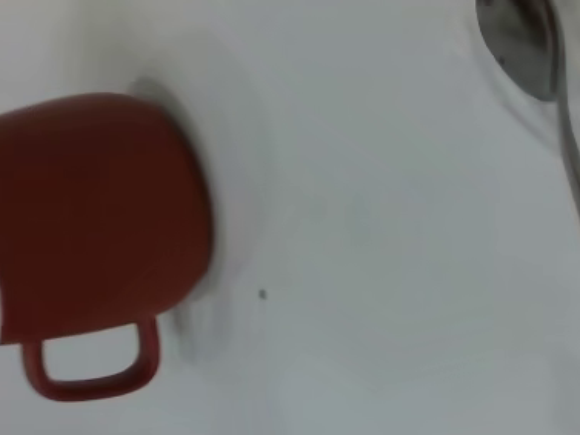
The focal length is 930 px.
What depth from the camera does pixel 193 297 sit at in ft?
1.320

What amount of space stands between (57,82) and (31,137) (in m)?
0.140

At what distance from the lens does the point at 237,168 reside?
345 millimetres

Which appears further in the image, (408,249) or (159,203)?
(159,203)

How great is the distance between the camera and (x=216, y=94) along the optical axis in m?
0.345

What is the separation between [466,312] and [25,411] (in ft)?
1.647

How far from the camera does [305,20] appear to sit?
290 millimetres

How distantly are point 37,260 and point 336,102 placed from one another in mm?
120

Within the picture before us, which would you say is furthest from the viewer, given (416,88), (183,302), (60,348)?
(60,348)

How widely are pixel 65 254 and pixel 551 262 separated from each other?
0.175 m

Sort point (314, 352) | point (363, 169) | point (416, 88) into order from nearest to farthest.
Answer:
1. point (416, 88)
2. point (363, 169)
3. point (314, 352)

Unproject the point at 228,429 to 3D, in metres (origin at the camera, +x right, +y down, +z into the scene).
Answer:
(-0.027, 0.093, 0.405)

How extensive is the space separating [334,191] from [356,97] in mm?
34

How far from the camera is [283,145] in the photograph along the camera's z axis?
1.037 feet

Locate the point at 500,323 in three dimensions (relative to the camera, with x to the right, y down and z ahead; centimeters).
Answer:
(5.6, 2.8, 24.9)

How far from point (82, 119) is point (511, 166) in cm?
17.8

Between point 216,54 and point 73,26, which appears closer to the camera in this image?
point 216,54

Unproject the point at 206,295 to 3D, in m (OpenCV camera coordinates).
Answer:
(-0.035, 0.033, 0.392)

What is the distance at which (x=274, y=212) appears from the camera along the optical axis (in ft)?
1.086

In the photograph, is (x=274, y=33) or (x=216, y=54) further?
(x=216, y=54)

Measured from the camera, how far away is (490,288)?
0.819ft

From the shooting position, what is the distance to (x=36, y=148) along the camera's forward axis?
335 mm

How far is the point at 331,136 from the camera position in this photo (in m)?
0.292
